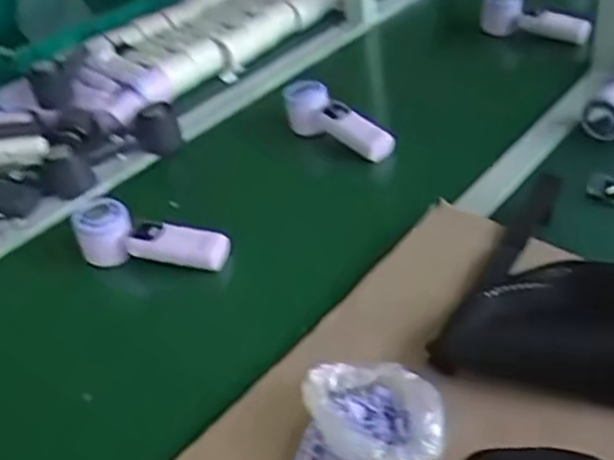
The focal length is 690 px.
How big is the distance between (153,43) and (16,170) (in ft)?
1.24

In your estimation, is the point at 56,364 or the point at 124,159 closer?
the point at 56,364

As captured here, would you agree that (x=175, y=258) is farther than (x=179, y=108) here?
No

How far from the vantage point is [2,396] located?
33.76 inches

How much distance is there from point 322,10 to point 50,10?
0.75 metres

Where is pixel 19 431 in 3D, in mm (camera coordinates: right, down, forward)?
(-355, 249, 868)

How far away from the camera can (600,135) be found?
0.84 meters

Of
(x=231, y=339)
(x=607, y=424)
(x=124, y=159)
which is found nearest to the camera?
(x=607, y=424)

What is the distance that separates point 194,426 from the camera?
860mm

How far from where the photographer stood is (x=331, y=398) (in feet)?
1.76

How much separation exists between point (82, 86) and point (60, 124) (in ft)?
0.26

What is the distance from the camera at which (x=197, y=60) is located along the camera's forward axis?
104.9cm

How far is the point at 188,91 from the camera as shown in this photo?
1.08 m

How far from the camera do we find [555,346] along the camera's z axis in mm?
533

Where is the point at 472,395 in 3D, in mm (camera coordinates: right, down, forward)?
(134, 134, 557)

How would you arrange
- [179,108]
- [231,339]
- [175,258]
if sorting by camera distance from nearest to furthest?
[175,258]
[231,339]
[179,108]

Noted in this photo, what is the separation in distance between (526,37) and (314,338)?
70.8cm

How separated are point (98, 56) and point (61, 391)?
517 millimetres

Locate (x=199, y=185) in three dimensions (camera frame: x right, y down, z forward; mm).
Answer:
(-162, -66, 1050)

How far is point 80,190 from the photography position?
34.88 inches

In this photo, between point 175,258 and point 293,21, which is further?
point 293,21

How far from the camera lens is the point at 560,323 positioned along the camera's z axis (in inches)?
21.03

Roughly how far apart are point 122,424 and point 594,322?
1.927 feet
